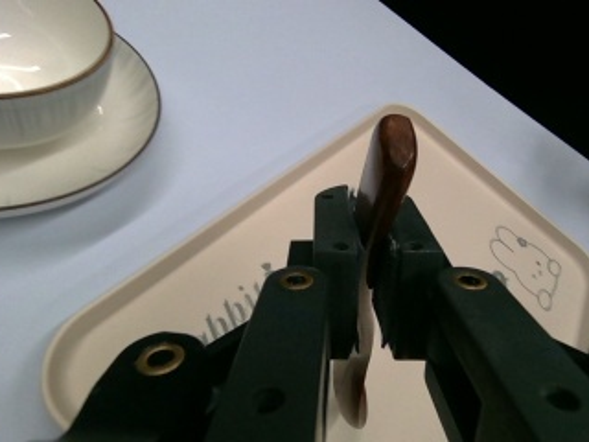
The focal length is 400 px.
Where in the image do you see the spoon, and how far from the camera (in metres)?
[389,175], 0.080 metres

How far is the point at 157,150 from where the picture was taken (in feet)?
0.924

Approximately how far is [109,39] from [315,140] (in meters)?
0.172

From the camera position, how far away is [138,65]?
0.280 meters

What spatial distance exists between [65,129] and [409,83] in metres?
0.366

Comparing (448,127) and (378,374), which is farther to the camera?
(448,127)

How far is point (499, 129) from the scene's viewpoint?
47.6 centimetres

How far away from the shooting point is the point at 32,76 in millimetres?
248

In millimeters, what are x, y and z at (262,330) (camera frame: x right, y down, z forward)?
(-5, 17, 63)

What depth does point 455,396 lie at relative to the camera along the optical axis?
0.071 meters

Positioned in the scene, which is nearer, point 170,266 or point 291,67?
point 170,266

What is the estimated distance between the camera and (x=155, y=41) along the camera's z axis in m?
0.343

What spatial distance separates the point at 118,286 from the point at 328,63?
314mm

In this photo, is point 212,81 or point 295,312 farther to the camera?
point 212,81

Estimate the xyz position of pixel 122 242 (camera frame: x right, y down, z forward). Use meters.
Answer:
(-0.097, 0.012, 0.237)

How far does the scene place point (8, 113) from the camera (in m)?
0.190

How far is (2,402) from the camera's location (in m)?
0.182

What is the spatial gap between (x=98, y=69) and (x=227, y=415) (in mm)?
207
